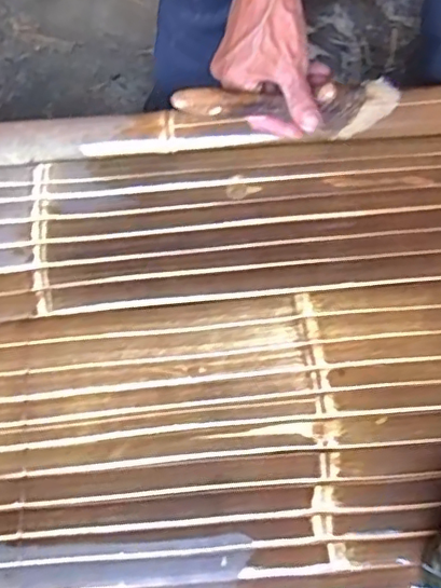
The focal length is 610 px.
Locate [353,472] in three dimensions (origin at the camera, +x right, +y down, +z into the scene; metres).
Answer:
(0.117, 0.156, 0.539)

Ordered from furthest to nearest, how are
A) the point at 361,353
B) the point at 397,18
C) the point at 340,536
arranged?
the point at 397,18, the point at 361,353, the point at 340,536

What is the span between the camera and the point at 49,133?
66.9cm

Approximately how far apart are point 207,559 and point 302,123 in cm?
36.5

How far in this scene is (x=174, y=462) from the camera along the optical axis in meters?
0.559

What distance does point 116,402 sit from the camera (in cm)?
57.6

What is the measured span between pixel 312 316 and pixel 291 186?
144mm

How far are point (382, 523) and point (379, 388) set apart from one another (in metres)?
0.116

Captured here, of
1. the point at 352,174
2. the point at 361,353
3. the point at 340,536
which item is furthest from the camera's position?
the point at 352,174

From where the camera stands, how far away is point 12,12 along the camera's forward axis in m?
1.159

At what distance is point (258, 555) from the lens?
521mm

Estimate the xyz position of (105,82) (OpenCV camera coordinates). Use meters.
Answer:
(-0.210, -0.387, 1.121)

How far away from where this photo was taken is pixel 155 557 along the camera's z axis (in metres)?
0.532

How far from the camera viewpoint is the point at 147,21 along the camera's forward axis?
1.160 meters

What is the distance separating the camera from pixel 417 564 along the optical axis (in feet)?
1.666

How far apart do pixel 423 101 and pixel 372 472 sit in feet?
1.314

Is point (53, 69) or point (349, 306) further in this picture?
point (53, 69)

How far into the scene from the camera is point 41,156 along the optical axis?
669mm

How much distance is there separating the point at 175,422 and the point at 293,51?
0.336m

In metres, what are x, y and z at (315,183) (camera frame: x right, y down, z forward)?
(0.100, -0.116, 0.637)

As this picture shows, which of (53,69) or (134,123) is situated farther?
(53,69)

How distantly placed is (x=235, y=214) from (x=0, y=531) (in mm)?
362

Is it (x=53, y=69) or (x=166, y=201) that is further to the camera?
(x=53, y=69)
